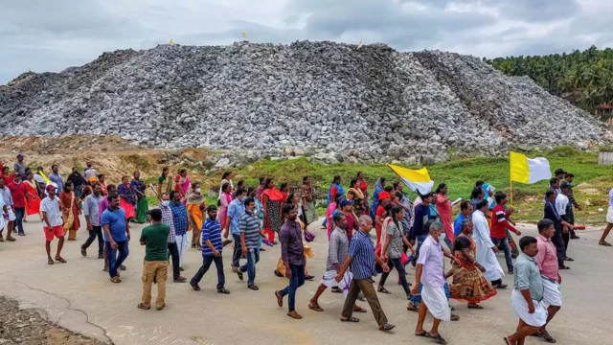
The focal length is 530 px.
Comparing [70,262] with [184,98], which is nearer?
[70,262]

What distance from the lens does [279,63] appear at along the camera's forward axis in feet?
130

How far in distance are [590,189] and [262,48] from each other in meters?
27.8

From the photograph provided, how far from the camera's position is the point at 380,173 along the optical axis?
80.3ft

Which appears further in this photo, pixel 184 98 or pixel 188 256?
pixel 184 98

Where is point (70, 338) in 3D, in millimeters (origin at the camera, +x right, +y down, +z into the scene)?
(-3095, 2179, 6992)

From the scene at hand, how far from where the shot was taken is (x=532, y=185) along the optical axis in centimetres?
2172

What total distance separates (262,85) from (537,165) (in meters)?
26.2

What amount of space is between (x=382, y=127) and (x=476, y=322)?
27.6m

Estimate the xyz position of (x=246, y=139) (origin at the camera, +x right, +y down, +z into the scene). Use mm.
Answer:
(-3546, -1957, 31594)

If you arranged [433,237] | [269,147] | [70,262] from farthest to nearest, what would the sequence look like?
[269,147] → [70,262] → [433,237]

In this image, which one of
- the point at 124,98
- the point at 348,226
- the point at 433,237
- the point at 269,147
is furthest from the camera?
the point at 124,98

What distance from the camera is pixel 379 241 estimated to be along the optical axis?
353 inches

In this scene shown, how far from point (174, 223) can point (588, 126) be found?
4224 cm

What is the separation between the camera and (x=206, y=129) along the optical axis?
33.2 m

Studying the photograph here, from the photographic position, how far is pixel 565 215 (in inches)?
436

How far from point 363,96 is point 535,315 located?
32321 millimetres

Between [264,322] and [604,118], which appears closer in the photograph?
[264,322]

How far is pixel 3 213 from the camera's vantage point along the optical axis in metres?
12.5

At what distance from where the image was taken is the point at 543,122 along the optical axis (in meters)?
40.7

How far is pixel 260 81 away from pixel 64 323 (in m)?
31.0

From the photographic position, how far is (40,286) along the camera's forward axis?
9.27 meters

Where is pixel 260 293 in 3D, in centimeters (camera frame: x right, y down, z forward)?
(-77, 201, 887)
